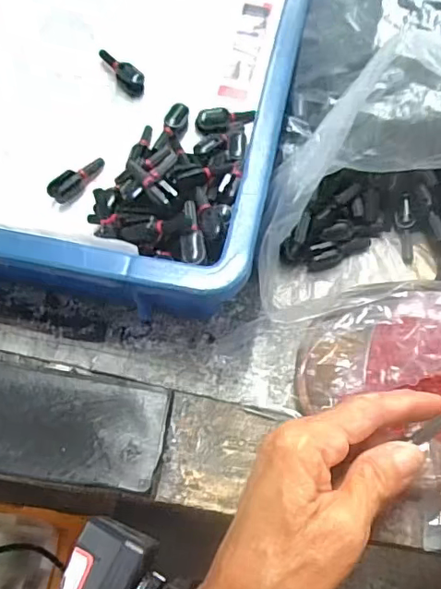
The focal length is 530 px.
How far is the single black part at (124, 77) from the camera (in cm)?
36.8
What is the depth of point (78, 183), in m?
0.33
